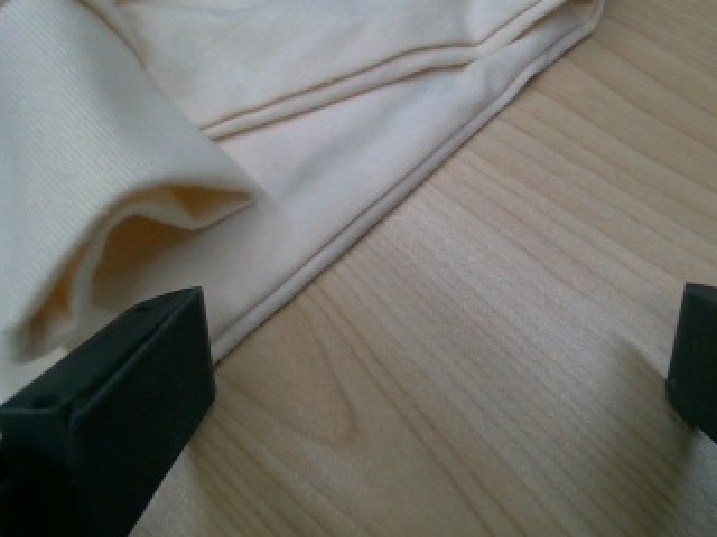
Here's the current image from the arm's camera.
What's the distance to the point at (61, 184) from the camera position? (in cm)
Approximately 8.2 centimeters.

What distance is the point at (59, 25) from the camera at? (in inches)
Approximately 3.7 inches.

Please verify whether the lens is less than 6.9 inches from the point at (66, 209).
Yes.

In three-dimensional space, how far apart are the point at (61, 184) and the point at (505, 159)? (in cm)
Approximately 9.6 centimeters.

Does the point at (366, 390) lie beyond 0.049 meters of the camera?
Yes.

